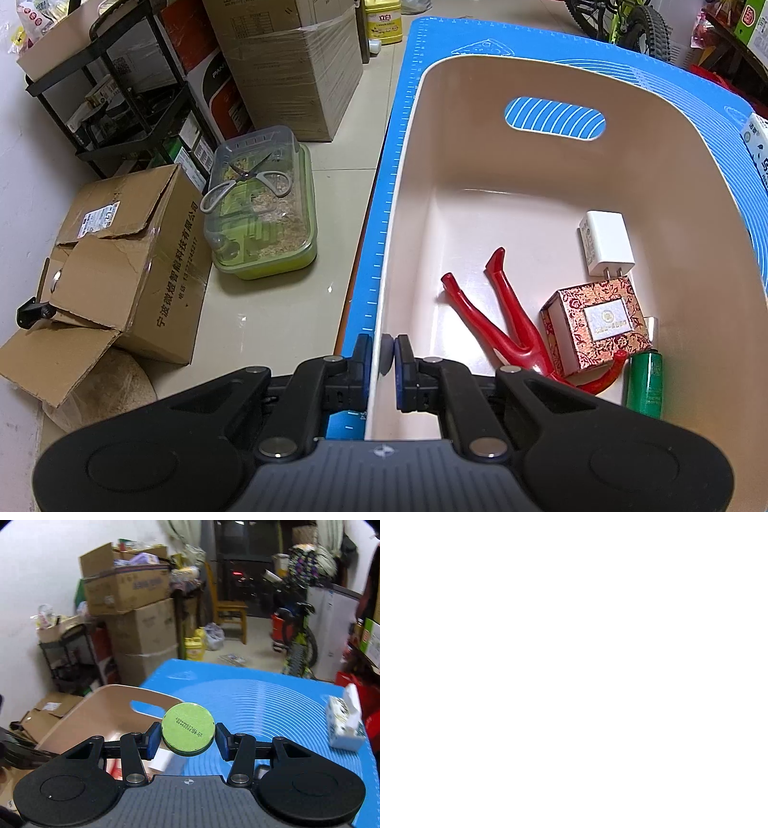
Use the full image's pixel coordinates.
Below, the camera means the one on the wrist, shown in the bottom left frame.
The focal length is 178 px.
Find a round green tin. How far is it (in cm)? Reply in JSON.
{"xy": [188, 728], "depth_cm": 12.3}
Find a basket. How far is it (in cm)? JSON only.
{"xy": [100, 707], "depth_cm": 32.2}
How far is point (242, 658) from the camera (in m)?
1.57
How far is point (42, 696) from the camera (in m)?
0.88
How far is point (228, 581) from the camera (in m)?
2.47
